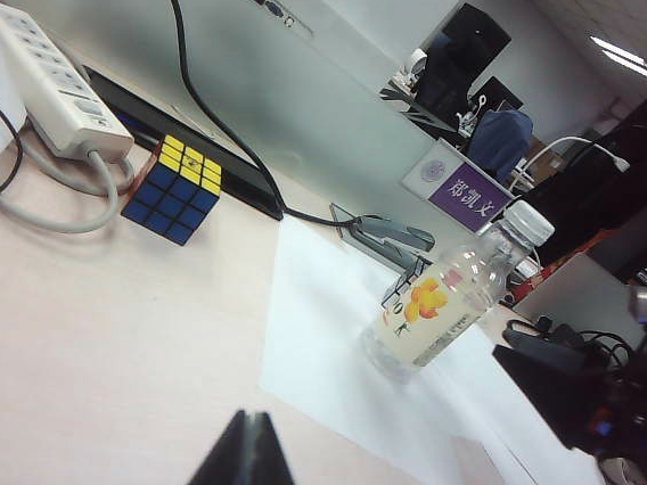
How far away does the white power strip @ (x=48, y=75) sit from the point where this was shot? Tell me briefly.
Somewhere near 16.6 in.

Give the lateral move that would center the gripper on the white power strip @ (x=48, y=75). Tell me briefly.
7.9 in left.

